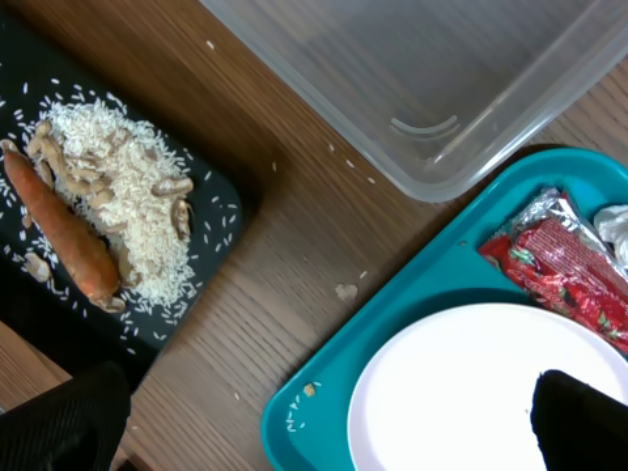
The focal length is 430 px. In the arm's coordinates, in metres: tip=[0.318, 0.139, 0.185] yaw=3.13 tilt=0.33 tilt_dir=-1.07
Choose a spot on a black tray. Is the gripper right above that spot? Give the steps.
Black tray: at (7, 60)
Spot straight below the gripper: (379, 240)
Gap right in the image ≈ -0.268 m
Gap up in the image ≈ 0.121 m
Image right, in the arm's axes = (cos(yaw), sin(yaw)) = (cos(3.13), sin(3.13)) = (-1.000, 0.012)
Image up, in the arm's axes = (-sin(yaw), cos(yaw)) = (-0.012, -1.000)
Move = gap right × image right + gap up × image up = -0.268 × (-1.000, 0.012) + 0.121 × (-0.012, -1.000) = (0.267, -0.124) m
New position = tip + move = (0.318, 0.139) + (0.267, -0.124) = (0.585, 0.015) m
Length of the move = √(0.267² + (-0.124)²) = 0.294 m
Lined up (within 0.02 m)? 0.294 ≥ 0.02, so no
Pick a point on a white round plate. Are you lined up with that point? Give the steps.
White round plate: at (440, 410)
Spot straight below the gripper: (379, 240)
Gap right in the image ≈ 0.045 m
Gap up in the image ≈ -0.113 m
Image right, in the arm's axes = (cos(yaw), sin(yaw)) = (cos(3.13), sin(3.13)) = (-1.000, 0.012)
Image up, in the arm's axes = (-sin(yaw), cos(yaw)) = (-0.012, -1.000)
Move = gap right × image right + gap up × image up = 0.045 × (-1.000, 0.012) + (-0.113) × (-0.012, -1.000) = (-0.044, 0.114) m
New position = tip + move = (0.318, 0.139) + (-0.044, 0.114) = (0.274, 0.253) m
Length of the move = √((-0.044)² + 0.114²) = 0.122 m
Lined up (within 0.02 m)? 0.122 ≥ 0.02, so no
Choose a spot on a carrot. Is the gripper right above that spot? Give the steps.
Carrot: at (79, 247)
Spot straight below the gripper: (379, 240)
Gap right in the image ≈ -0.202 m
Gap up in the image ≈ -0.008 m
Image right, in the arm's axes = (cos(yaw), sin(yaw)) = (cos(3.13), sin(3.13)) = (-1.000, 0.012)
Image up, in the arm's axes = (-sin(yaw), cos(yaw)) = (-0.012, -1.000)
Move = gap right × image right + gap up × image up = -0.202 × (-1.000, 0.012) + (-0.008) × (-0.012, -1.000) = (0.202, 0.006) m
New position = tip + move = (0.318, 0.139) + (0.202, 0.006) = (0.520, 0.145) m
Length of the move = √(0.202² + 0.006²) = 0.202 m
Lined up (within 0.02 m)? 0.202 ≥ 0.02, so no
